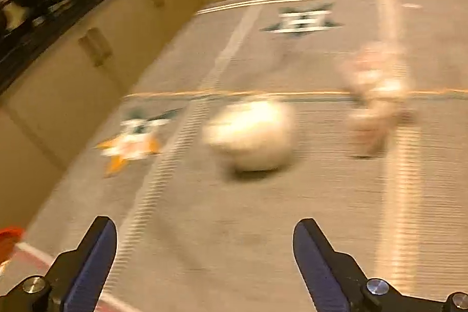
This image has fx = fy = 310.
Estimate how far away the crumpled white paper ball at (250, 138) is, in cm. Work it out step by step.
True span ≈ 5.6 cm
Endpoints: (247, 100), (253, 172)
Apparent span = √((253 − 247)² + (172 − 100)²) = 72 px
Depth = focal length × true span / apparent span = 310 × 5.6 / 72 = 24.1 cm
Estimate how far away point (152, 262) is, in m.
0.228
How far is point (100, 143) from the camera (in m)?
0.373
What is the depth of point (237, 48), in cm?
40.5
